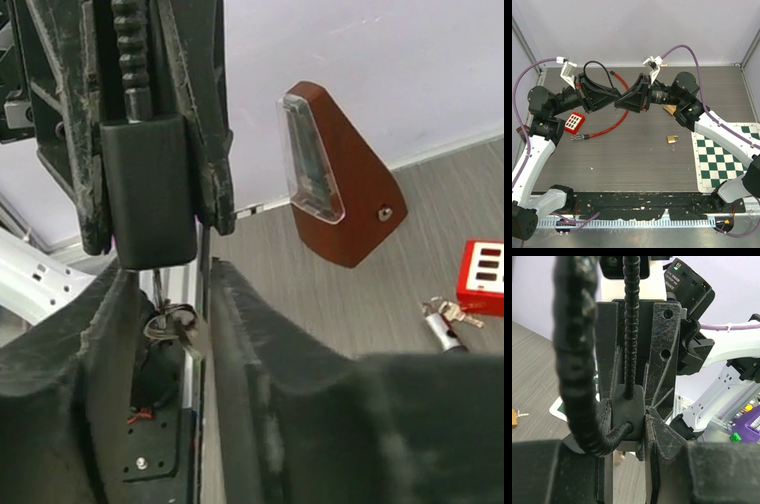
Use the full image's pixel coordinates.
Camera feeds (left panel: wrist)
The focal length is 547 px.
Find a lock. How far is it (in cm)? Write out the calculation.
Location: (148, 190)
Edges: (140, 122), (158, 267)
Size in pixels = √((158 - 140)² + (267 - 122)²) = 146 px
Real size ≈ 3.2 cm
Depth = focal length × real size / size in pixels = 547 × 3.2 / 146 = 12.0 cm
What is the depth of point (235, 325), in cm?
9.3
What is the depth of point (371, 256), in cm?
60.8
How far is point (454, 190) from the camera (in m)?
0.622
